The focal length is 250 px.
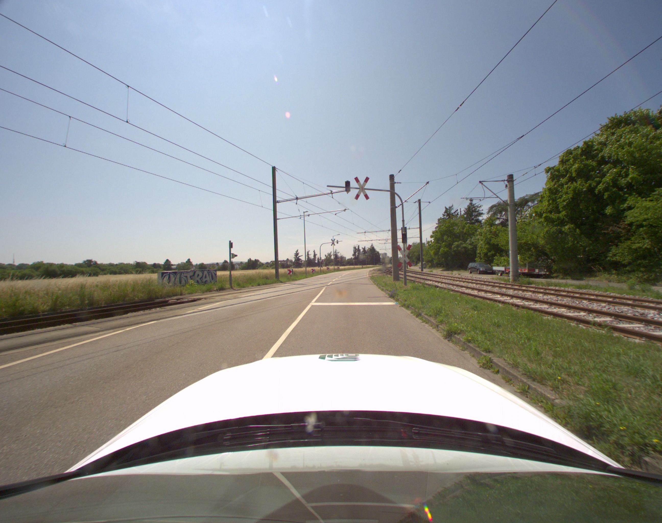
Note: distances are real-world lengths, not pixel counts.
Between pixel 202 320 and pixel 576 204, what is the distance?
24.6 m

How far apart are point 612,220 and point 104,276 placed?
2974cm

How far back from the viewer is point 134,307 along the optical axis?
34.7ft

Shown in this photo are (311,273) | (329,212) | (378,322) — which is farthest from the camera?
(311,273)

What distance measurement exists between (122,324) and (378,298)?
27.7 ft

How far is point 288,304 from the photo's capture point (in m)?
9.26

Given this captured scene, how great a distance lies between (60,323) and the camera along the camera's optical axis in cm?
752

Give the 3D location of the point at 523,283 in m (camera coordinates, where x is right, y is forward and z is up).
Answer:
(11.86, 15.66, -1.48)

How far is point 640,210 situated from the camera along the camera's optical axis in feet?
44.4

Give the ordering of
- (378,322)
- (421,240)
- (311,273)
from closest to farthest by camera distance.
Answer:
(378,322) → (311,273) → (421,240)

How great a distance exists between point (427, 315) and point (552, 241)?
68.3 ft

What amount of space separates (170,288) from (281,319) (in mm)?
9844

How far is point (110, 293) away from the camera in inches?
431

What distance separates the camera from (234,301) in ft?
34.2

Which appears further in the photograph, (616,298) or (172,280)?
(172,280)

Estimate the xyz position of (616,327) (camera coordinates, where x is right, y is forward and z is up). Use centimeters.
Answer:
(560, 493, -132)

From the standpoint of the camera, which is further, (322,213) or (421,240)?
(421,240)

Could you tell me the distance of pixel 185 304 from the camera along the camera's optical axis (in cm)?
1014

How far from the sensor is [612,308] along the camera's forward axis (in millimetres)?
7170

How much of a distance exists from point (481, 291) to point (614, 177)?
14.2m

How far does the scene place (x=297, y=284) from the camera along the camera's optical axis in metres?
19.4

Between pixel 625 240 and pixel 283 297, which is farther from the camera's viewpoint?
pixel 625 240

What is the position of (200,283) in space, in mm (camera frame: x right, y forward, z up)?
(-9314, 17068, -1578)
